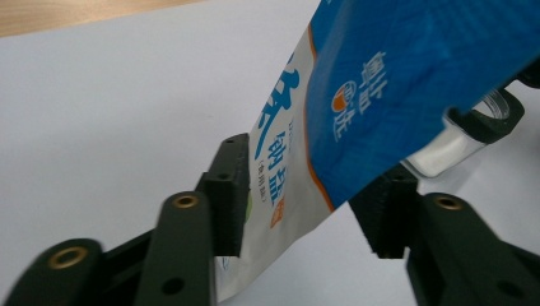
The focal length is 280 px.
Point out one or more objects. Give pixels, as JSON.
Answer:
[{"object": "pouch", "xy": [357, 109]}]

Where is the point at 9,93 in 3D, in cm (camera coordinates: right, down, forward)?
(-20.1, -4.6, 21.2)

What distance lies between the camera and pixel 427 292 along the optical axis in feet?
0.223

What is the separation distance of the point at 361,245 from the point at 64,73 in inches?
11.30

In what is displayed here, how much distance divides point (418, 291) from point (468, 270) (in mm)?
23

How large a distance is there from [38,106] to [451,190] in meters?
0.376

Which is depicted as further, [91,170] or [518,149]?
[518,149]

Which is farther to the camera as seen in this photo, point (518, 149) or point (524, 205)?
point (518, 149)

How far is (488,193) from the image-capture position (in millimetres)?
290

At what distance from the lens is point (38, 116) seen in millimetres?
208

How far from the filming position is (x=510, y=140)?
0.354 meters

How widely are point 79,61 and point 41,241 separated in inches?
6.41

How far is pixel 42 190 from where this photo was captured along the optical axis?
180mm

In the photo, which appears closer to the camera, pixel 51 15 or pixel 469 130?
pixel 469 130

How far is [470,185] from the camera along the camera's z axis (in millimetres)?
289

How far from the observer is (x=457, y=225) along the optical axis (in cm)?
6.5

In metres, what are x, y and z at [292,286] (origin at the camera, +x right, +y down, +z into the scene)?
(0.015, 0.090, 0.187)

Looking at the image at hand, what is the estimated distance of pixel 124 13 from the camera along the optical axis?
0.325 metres
